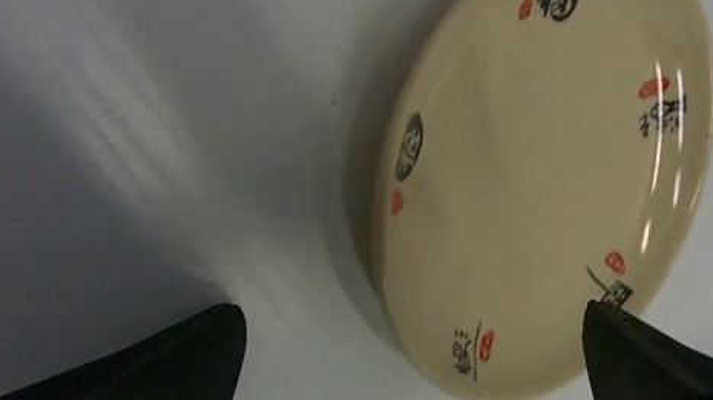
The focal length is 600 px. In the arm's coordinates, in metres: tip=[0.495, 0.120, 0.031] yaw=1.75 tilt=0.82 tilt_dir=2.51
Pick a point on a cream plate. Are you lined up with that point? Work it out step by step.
Cream plate: pixel (552, 129)
Going straight down, the gripper lands at: (383, 299)
Offset right in the picture ≈ 0.064 m
Offset up in the picture ≈ 0.037 m
Picture right, in the arm's axes = (cos(yaw), sin(yaw)) = (cos(1.75), sin(1.75)) = (-0.178, 0.984)
Picture up, in the arm's axes = (-sin(yaw), cos(yaw)) = (-0.984, -0.178)
Move = offset right × picture right + offset up × picture up = 0.064 × (-0.178, 0.984) + 0.037 × (-0.984, -0.178) = (-0.048, 0.056) m
New position = tip + move = (0.495, 0.120) + (-0.048, 0.056) = (0.447, 0.176) m
Length of the move = √((-0.048)² + 0.056²) = 0.074 m
Lined up (within 0.02 m)? 0.074 ≥ 0.02, so no
